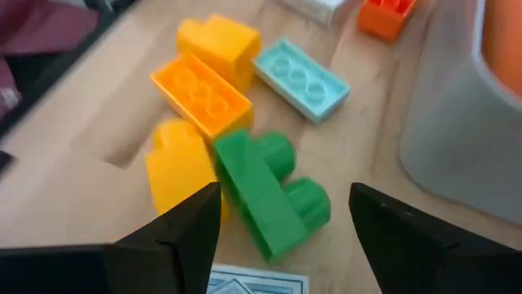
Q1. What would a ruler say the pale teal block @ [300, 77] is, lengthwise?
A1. Roughly 0.064 m

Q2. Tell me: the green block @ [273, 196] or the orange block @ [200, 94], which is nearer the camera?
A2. The green block

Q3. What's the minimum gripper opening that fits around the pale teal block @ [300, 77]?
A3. Roughly 0.033 m

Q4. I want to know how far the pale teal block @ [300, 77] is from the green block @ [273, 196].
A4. Roughly 0.090 m

